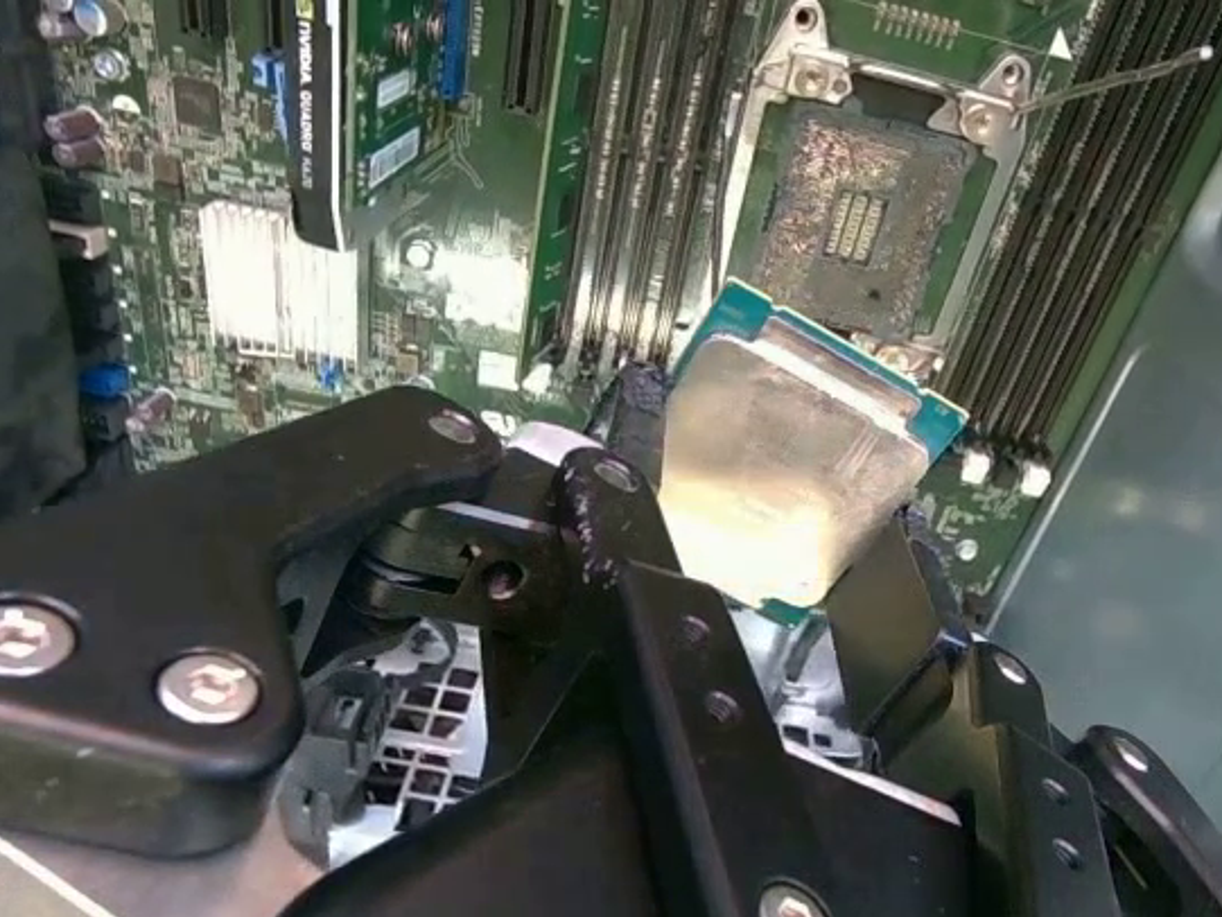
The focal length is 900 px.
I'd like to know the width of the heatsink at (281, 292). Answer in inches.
1.7 inches
